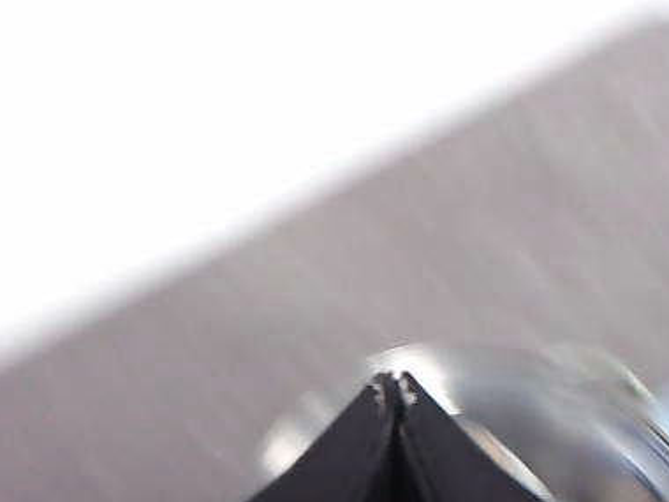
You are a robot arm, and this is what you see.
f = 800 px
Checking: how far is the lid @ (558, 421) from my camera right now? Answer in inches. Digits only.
18.3
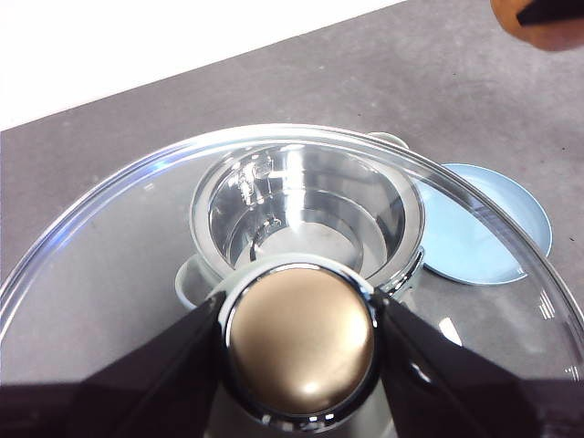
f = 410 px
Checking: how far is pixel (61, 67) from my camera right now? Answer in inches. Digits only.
28.0
